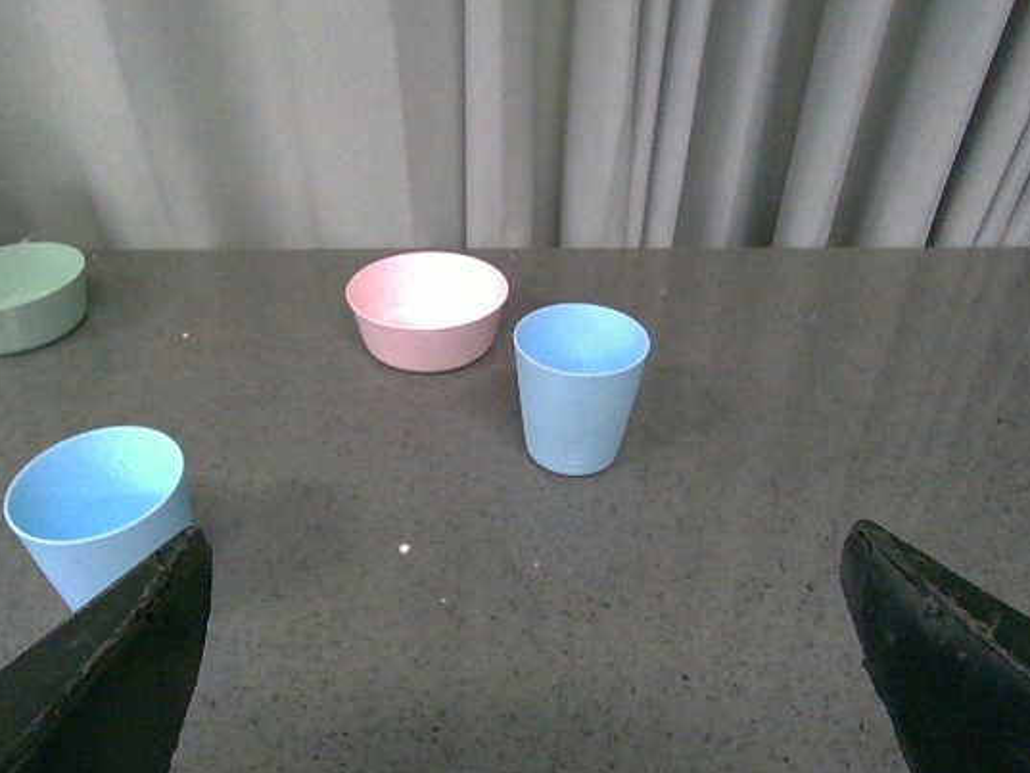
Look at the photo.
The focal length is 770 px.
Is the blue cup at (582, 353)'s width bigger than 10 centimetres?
no
